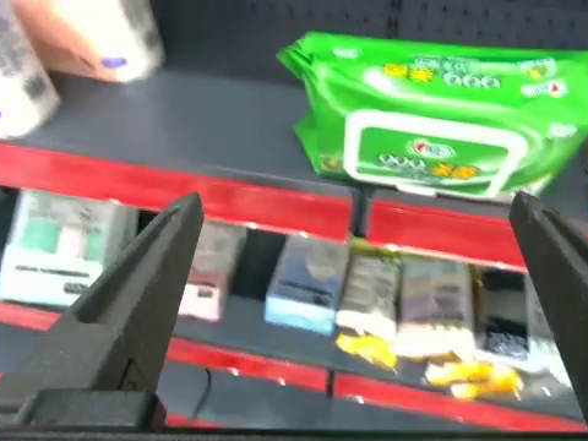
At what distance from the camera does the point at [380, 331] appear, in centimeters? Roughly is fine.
64
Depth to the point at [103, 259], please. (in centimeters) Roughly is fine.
71
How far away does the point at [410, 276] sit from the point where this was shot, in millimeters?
683
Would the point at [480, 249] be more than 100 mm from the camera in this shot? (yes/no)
Yes.
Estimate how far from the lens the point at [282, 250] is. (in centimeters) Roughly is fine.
72
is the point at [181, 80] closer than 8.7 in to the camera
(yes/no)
No.
